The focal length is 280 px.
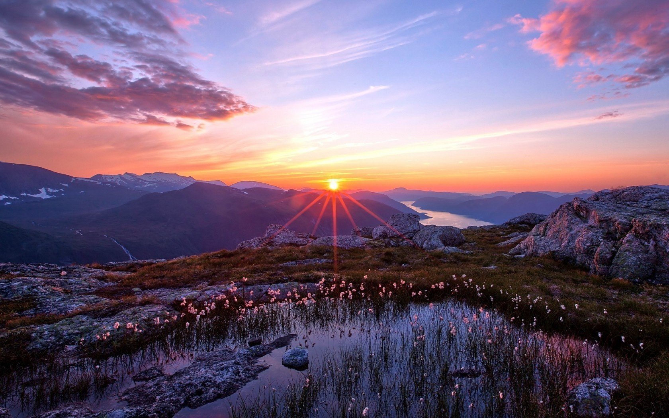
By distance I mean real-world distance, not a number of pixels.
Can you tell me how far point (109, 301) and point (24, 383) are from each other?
638 cm

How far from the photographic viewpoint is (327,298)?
15.3 meters

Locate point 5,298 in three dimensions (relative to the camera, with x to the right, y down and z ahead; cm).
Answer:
(-1585, 431, 1370)

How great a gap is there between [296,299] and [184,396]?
27.4 ft

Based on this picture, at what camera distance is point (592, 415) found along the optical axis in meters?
6.19

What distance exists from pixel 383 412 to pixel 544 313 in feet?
31.1

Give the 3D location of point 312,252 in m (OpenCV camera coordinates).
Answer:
(-2.31, 4.47, 29.17)

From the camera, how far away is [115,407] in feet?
23.4

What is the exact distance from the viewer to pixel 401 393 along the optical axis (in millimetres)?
7523

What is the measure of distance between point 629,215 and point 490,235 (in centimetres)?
1921

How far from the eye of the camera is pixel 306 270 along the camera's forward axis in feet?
72.2

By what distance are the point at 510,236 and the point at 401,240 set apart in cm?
1304

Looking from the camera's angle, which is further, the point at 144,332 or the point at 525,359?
the point at 144,332

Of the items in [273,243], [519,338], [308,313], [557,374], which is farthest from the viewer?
[273,243]

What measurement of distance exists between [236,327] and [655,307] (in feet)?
58.4

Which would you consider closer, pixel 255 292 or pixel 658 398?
pixel 658 398

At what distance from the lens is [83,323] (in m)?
11.2

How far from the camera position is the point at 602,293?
45.6 feet

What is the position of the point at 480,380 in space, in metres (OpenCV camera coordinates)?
(4.16, 4.89, 8.09)

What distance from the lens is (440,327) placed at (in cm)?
1152

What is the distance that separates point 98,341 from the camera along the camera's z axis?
1019 centimetres

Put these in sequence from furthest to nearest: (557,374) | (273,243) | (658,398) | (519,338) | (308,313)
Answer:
(273,243), (308,313), (519,338), (557,374), (658,398)
